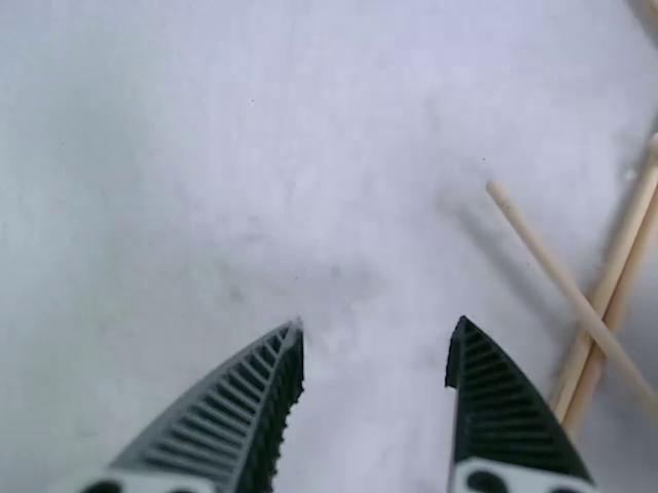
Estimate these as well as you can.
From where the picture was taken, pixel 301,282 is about 0.16 m away.
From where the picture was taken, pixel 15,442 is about 0.16 m away.
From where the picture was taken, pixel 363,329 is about 0.16 m away.
